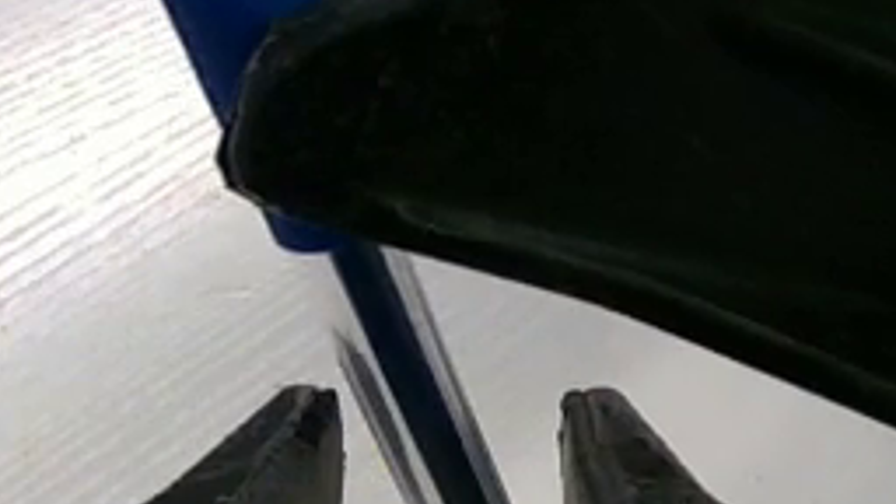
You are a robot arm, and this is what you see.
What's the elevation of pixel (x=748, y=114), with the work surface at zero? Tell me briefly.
Its height is 27.0 cm.
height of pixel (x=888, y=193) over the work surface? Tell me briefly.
It's 27.0 cm up.
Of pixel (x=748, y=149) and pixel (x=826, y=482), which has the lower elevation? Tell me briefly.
Pixel (x=826, y=482) is lower.
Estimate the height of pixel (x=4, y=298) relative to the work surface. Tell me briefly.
It's 0.0 cm up.
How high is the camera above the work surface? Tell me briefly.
The camera is at 34.4 cm.
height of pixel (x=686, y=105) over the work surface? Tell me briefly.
Its height is 26.9 cm.
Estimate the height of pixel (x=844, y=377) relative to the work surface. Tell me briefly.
It's 26.2 cm up.
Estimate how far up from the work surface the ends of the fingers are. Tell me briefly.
The drop is 20.9 cm.
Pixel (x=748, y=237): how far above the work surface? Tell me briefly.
It's 26.3 cm up.
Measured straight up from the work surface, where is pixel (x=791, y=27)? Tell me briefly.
Its height is 27.6 cm.
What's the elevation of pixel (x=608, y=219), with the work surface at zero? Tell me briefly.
Its height is 26.0 cm.
